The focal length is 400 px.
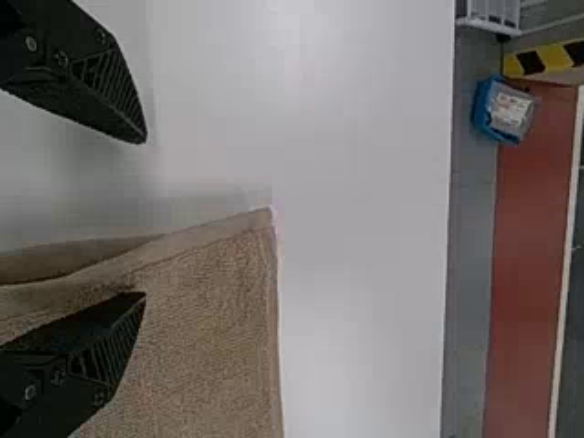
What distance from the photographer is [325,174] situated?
265 millimetres

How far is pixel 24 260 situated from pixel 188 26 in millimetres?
138

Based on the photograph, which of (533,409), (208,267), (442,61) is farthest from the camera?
(533,409)

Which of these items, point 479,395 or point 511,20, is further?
point 479,395

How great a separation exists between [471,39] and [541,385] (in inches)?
86.23

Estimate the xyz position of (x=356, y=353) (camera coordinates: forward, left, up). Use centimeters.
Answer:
(30.5, -5.0, -10.4)

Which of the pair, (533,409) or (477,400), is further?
(533,409)

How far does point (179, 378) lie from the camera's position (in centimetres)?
22.6

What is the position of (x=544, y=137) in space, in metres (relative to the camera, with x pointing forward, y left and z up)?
(2.130, -1.375, 0.443)

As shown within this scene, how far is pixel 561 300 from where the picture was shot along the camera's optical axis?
99.78 inches

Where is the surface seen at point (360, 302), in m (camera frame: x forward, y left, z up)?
(0.299, -0.052, -0.063)

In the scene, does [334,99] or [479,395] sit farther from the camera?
[479,395]

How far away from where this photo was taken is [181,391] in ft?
0.747

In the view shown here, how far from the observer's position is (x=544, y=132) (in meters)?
2.131

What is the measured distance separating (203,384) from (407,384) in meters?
0.195

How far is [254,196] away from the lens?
9.40 inches

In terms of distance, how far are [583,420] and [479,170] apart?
262.6 centimetres

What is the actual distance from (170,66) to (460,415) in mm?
2261

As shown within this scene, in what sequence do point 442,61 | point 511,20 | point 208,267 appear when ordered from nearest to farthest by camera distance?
1. point 208,267
2. point 442,61
3. point 511,20

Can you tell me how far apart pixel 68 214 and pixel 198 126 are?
78mm

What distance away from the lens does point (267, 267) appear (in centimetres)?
24.6

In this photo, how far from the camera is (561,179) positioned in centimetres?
230.9

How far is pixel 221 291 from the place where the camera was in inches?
9.14
